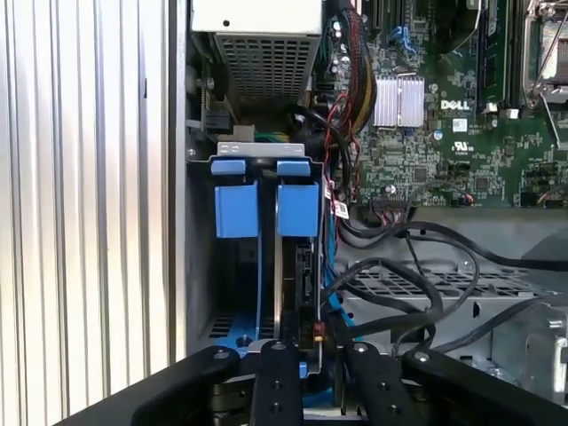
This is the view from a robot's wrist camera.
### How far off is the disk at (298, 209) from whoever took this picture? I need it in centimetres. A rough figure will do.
About 18 cm.

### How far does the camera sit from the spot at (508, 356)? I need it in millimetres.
About 228 mm.

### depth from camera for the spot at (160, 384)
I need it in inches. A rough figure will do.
About 4 in.

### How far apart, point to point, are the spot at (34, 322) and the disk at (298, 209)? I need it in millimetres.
About 295 mm.

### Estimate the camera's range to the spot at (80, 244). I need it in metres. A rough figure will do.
About 0.32 m.

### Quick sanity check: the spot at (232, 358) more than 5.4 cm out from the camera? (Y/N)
Y.

